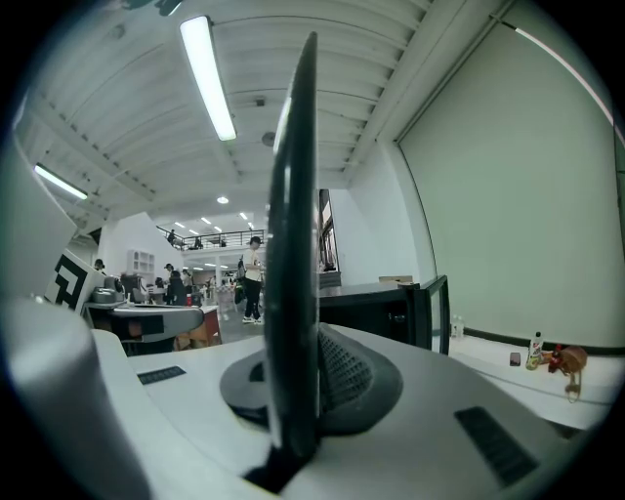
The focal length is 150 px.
How far does the surface at (444, 315) lie from the point of view of this shot (m)? 0.5 meters
Which is the far one, the surface at (237, 180) or the surface at (363, 143)? The surface at (237, 180)
I want to know how far the surface at (406, 240) is from the camera. Answer in m. 1.4 meters
